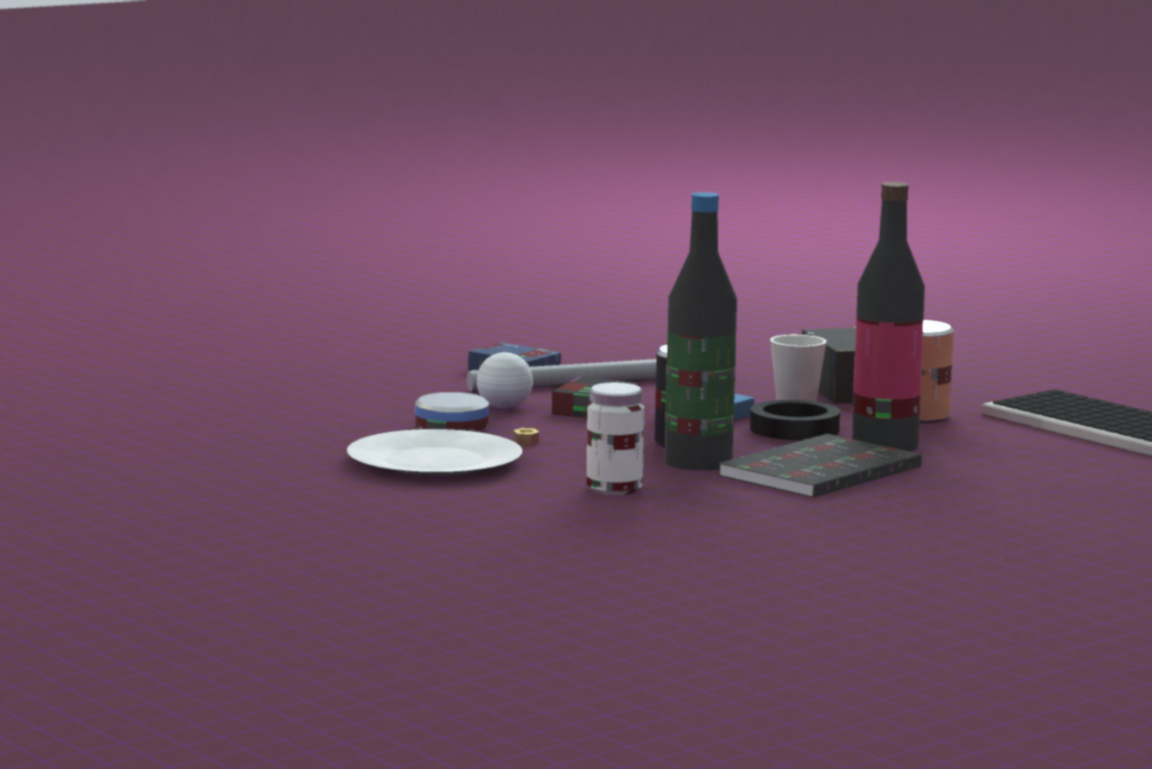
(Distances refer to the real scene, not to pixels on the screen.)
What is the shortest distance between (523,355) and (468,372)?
10.9cm

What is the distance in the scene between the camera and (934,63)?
718.6 cm

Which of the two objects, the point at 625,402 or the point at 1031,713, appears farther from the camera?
the point at 625,402

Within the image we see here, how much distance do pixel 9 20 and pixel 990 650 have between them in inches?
213.03

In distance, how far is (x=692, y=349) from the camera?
3.40 meters

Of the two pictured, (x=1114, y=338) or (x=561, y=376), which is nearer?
(x=561, y=376)

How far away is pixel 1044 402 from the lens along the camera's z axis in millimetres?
3710

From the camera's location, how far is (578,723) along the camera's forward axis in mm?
2590

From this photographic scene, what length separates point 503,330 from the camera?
4157mm

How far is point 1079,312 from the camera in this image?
4.34 m

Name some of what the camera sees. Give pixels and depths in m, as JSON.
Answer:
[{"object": "jar", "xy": [615, 438], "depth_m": 3.300}, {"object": "can", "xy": [452, 411], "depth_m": 3.552}]

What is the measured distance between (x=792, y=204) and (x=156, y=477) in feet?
6.71

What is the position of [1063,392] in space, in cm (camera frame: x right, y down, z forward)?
(58.9, 0.9, 376.6)

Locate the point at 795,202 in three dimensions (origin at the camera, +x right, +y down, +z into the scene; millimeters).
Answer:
(367, -306, 5224)

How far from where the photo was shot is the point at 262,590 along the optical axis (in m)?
2.95

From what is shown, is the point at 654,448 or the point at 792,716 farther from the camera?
the point at 654,448

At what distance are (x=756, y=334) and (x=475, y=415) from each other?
69.6cm

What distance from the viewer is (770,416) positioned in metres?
3.58
